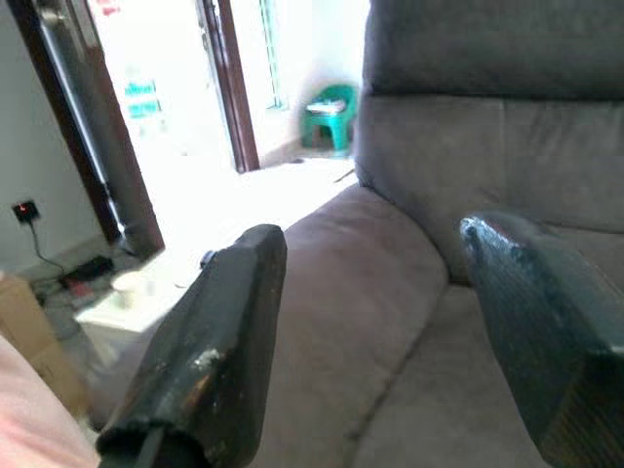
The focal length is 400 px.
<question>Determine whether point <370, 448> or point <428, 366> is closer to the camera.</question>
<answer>point <370, 448></answer>
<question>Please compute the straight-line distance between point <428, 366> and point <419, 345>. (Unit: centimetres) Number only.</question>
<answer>4.1</answer>
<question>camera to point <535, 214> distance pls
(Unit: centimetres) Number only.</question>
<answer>61.6</answer>
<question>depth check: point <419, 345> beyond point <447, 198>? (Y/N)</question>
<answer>N</answer>
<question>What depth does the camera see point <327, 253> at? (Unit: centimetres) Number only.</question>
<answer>57.9</answer>
